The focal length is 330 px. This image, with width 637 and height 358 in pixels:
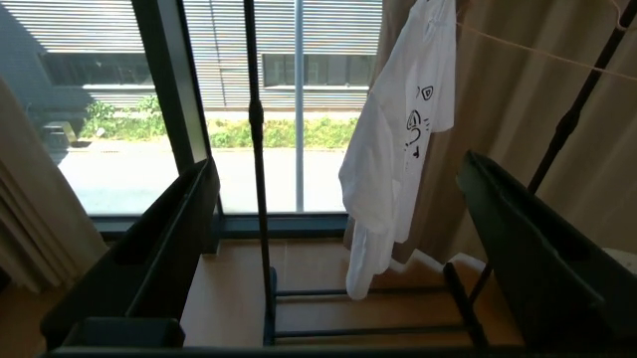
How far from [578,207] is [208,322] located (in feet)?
4.572

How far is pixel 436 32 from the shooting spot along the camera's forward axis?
0.625 meters

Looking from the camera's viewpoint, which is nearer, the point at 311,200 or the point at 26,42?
the point at 26,42

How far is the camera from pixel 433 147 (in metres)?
0.957

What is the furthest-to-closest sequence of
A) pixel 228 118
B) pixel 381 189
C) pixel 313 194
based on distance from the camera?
pixel 313 194 > pixel 228 118 > pixel 381 189

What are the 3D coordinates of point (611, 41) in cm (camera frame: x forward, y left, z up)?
(62.6, -58.6, 27.2)

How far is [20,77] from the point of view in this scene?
110.6 centimetres

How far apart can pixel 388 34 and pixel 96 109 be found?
107.4 cm

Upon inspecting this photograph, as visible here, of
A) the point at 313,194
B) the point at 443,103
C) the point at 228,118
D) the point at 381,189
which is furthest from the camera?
the point at 313,194

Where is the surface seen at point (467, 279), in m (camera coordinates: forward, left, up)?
(1.332, -0.637, -0.422)

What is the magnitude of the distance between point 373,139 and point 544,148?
0.814 metres

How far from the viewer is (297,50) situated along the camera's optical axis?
1131mm

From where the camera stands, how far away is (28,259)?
3.894ft

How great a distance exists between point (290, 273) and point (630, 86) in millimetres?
1268

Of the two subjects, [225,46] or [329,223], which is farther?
[329,223]

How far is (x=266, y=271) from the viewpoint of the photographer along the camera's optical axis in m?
1.021

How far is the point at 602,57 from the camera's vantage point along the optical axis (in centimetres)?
64.2

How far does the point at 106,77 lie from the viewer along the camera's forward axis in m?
1.121

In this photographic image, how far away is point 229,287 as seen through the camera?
1.264 metres

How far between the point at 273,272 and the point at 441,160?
0.774 metres

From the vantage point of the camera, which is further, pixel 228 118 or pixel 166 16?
pixel 228 118

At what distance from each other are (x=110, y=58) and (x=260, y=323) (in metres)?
1.060

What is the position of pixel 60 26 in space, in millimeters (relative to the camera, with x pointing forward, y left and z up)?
(1017, 814, 489)
